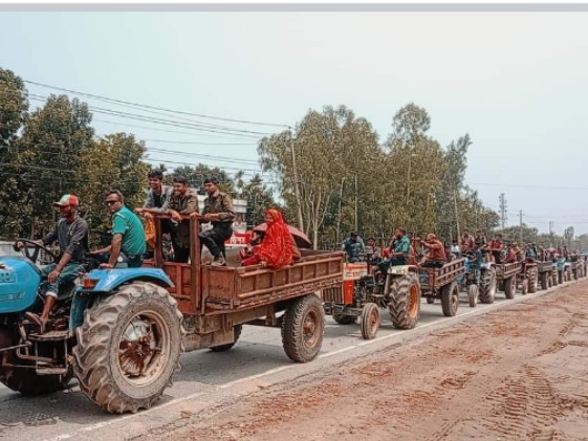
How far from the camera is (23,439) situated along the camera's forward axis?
4.85m

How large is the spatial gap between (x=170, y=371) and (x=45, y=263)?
5.95ft

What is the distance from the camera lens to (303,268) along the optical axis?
8.41 m

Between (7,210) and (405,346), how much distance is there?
2163cm

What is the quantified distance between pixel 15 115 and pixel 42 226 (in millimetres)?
5277

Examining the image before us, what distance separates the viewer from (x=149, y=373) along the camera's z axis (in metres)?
5.88

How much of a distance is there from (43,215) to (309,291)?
2129 centimetres

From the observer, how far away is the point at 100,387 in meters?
5.22

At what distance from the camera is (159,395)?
583cm

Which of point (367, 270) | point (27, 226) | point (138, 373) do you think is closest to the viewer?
point (138, 373)

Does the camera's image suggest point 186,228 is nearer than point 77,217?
No

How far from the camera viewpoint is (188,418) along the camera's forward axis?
216 inches

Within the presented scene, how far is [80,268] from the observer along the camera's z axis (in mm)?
5807

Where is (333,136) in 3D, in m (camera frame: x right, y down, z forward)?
(2.96, -6.25, 42.68)

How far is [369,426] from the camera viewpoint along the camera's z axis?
5.40 m

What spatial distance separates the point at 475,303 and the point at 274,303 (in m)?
10.6

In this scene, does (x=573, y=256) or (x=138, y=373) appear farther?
(x=573, y=256)

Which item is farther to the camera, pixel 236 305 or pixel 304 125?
pixel 304 125

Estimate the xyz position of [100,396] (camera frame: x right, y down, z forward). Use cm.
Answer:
(-181, 164, 526)

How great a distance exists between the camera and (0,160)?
24.2 m

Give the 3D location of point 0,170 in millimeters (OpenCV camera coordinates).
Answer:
(-12604, -2161, 24138)

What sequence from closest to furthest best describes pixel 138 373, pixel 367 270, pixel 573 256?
pixel 138 373, pixel 367 270, pixel 573 256

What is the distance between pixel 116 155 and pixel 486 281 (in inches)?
703
